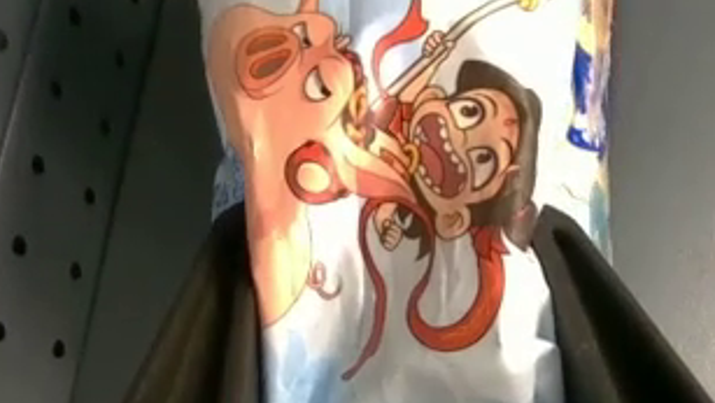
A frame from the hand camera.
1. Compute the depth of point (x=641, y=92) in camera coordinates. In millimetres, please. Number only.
201
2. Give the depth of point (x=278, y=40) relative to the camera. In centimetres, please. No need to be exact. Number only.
10
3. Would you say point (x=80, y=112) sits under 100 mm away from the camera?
No
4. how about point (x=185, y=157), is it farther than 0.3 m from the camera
No
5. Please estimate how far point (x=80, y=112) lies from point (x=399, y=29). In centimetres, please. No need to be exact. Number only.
17
